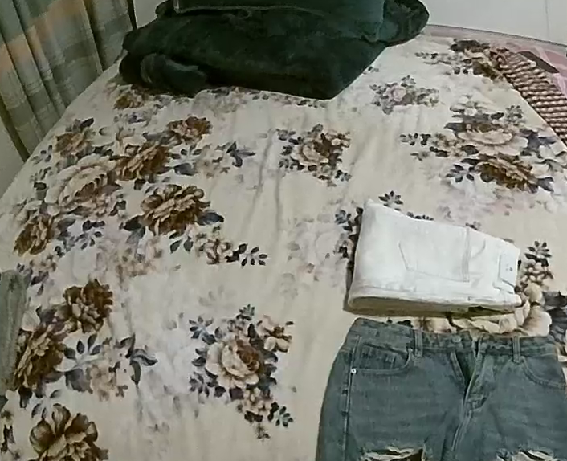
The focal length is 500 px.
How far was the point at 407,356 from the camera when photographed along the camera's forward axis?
844 mm

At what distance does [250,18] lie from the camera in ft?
5.111

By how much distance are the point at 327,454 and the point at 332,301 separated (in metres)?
0.306

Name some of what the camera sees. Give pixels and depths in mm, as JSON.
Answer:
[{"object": "distressed blue denim shorts", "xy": [441, 411], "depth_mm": 765}, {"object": "folded white garment", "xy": [433, 267], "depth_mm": 948}, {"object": "dark green plush blanket", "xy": [268, 18], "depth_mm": 1556}, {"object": "floral quilted bedspread", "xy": [156, 267], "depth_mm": 1077}]

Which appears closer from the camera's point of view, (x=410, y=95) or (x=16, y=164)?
(x=410, y=95)

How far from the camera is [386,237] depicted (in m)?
1.007

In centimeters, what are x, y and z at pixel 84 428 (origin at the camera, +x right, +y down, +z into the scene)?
(-39.1, 35.1, 82.7)

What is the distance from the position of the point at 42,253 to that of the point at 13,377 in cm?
34.9

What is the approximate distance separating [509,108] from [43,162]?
4.793 ft

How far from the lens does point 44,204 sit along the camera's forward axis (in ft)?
4.242

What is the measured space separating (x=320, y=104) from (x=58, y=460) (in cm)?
117.9

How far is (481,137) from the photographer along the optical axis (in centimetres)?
129.4

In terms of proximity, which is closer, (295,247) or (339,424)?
(339,424)

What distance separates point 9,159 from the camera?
172.8 centimetres

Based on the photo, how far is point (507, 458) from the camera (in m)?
0.689

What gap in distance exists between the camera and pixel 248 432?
79.3 cm

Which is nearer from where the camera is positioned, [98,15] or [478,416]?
[478,416]

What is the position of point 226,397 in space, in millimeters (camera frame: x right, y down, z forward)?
(-106, 293, 838)
